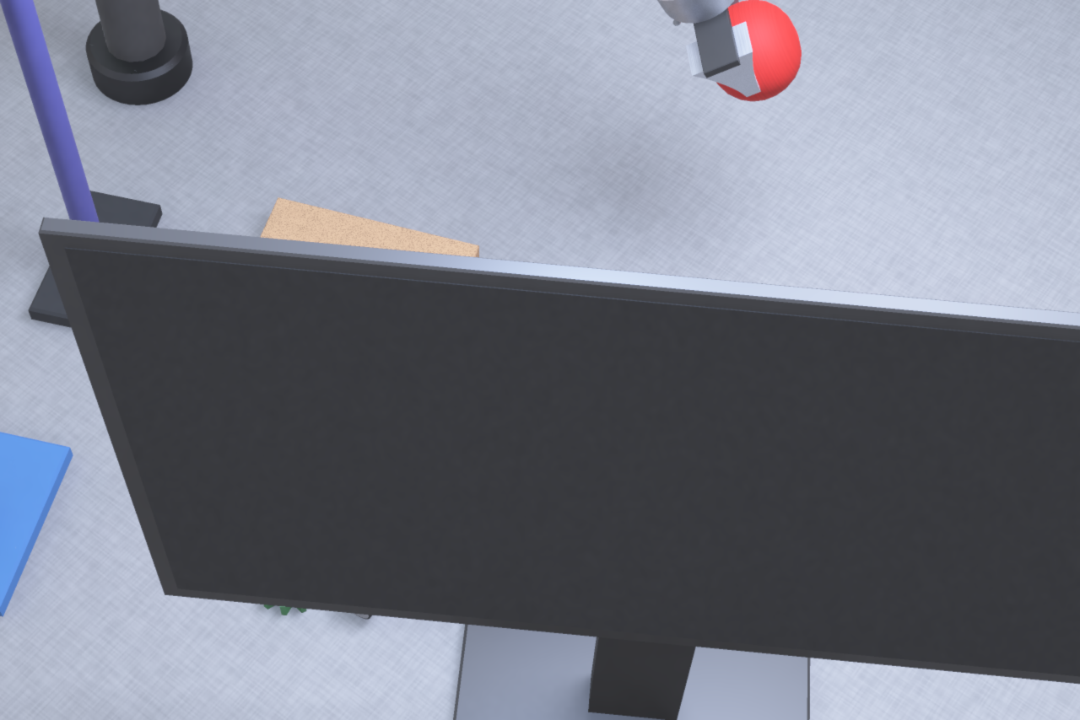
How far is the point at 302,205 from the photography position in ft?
4.163

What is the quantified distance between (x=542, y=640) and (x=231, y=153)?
46.5 cm

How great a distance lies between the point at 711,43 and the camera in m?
1.057

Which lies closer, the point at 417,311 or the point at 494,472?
the point at 417,311

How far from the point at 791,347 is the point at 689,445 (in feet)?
0.299

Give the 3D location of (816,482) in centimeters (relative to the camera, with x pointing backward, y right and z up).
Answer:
(-79.7, 12.6, -5.6)

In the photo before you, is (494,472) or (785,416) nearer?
(785,416)

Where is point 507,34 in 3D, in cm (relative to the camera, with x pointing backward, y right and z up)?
(-140.0, -2.6, 26.1)

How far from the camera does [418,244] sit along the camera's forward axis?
125.3cm

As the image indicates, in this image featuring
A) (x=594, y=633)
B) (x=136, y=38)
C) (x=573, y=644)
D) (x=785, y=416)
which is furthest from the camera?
(x=136, y=38)

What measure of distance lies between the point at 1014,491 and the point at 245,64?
0.793 metres

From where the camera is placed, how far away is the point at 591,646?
1.104 metres

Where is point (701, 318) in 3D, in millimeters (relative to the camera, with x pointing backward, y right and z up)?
(-696, 64, 17)

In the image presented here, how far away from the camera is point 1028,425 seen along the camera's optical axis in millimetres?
740

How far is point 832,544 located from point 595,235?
1.620 ft

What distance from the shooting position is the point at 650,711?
1.069 meters

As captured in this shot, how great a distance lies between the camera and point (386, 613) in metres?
0.961

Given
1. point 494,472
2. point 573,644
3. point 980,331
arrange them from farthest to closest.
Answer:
point 573,644
point 494,472
point 980,331

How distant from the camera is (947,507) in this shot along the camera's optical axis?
0.805 metres

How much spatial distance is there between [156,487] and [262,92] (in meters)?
0.569

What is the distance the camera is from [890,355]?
0.705 meters

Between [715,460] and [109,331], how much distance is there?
10.74 inches

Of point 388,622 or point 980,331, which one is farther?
point 388,622
